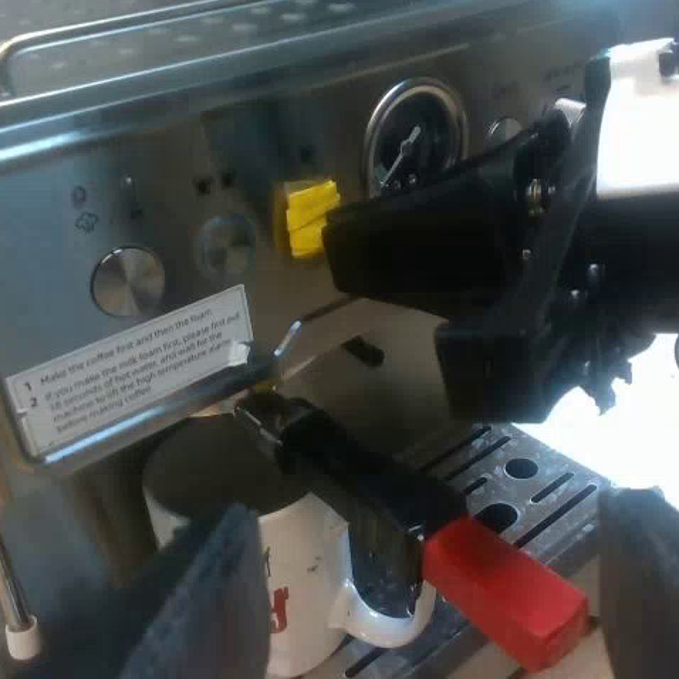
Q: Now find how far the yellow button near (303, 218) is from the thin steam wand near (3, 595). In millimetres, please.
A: I'd say 211mm.
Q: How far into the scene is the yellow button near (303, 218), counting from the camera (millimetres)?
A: Its depth is about 258mm.
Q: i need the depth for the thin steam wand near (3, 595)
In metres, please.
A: The camera is 0.350m from the thin steam wand near (3, 595).
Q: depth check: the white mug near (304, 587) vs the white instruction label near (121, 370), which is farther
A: The white mug, by depth.
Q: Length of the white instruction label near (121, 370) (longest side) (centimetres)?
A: Looks like 7.0cm.
